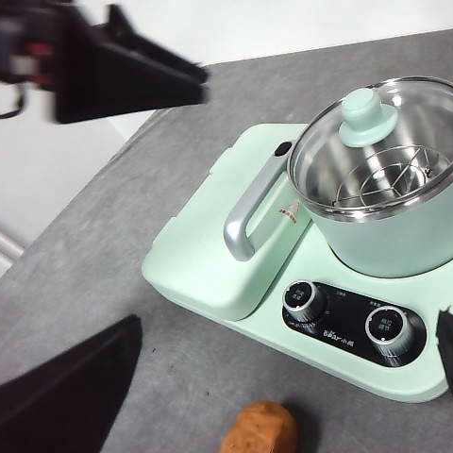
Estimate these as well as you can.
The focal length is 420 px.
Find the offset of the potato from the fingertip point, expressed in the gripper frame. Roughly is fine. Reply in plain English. You'd move 2 cm left, 21 cm down and 16 cm forward.
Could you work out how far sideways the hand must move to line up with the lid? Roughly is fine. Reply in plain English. Around 8 cm right.
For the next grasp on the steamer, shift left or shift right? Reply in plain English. The answer is right.
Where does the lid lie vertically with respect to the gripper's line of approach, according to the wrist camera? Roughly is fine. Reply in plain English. Jog 1 cm up.
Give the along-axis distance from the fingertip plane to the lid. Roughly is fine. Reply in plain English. Around 25 cm forward.
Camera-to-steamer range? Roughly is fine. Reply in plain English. Somewhere near 30 cm.
